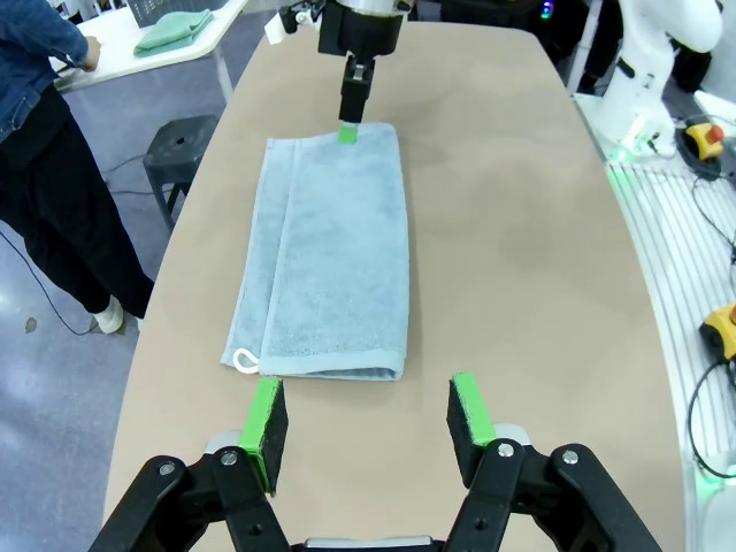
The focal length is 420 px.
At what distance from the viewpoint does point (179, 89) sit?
7.474 ft

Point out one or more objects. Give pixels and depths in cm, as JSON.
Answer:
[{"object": "stool", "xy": [184, 144], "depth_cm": 131.3}, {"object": "green towel", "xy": [173, 29], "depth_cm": 79.5}]

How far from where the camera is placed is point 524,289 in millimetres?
438

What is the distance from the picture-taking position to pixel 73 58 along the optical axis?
0.67 m

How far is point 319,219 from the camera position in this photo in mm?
496

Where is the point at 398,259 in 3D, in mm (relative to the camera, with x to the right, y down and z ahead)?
(35, -28, 460)

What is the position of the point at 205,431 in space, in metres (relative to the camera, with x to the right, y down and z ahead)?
(-0.157, 0.144, 0.370)

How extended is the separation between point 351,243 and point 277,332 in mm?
133

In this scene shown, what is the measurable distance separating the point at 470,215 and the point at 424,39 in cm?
47.8

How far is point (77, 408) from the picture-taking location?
125.0 centimetres

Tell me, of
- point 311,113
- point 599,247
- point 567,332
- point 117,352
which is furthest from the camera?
point 117,352

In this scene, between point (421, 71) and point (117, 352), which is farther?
point (117, 352)

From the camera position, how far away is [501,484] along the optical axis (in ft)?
0.28

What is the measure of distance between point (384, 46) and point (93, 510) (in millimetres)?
1556

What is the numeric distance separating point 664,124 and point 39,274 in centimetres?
239.8

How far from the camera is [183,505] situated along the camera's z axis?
88 millimetres

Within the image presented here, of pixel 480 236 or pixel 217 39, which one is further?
pixel 217 39

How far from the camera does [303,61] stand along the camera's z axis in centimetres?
70.5
